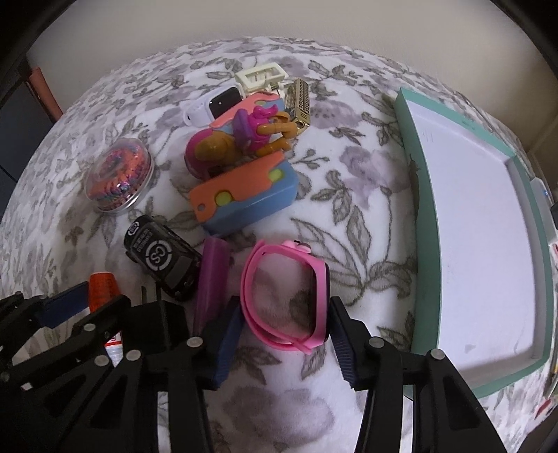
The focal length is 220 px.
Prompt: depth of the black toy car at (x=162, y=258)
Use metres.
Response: ~0.107 meters

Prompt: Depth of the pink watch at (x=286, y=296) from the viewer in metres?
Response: ~0.127 meters

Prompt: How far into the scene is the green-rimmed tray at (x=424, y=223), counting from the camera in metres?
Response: ~0.125 meters

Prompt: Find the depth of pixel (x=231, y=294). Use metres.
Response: ~0.127 meters

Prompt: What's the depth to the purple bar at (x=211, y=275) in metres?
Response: ~0.113 meters

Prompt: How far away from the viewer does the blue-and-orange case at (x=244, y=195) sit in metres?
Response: ~0.128 meters

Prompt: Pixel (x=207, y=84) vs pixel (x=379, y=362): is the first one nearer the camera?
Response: No

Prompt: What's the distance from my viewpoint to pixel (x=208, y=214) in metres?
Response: ~0.124 meters

